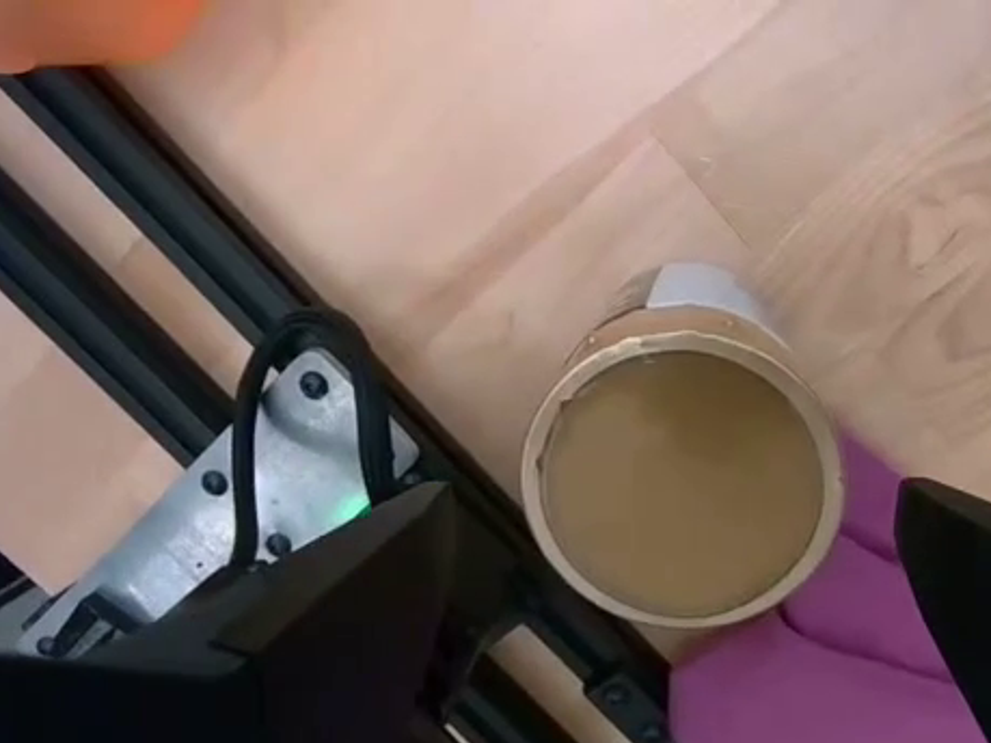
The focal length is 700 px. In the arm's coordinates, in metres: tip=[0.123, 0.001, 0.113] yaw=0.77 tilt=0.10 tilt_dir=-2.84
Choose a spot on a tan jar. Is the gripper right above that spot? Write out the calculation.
Tan jar: pixel (685, 480)
Going straight down, the gripper lands at: (666, 465)
Offset right in the picture ≈ 0.004 m
Offset up in the picture ≈ -0.003 m
Picture right, in the arm's axes = (cos(yaw), sin(yaw)) = (cos(0.77), sin(0.77)) = (0.718, 0.696)
Picture up, in the arm's axes = (-sin(yaw), cos(yaw)) = (-0.696, 0.718)
Move = offset right · picture right + offset up · picture up = 0.004 · (0.718, 0.696) + (-0.003) · (-0.696, 0.718) = (0.005, 0.001) m
Goal = tip + move = (0.123, 0.001) + (0.005, 0.001) = (0.128, 0.002) m
Length of the move = √(0.005² + 0.001²) = 0.005 m
Lined up (within 0.02 m)? 0.005 < 0.02, so yes
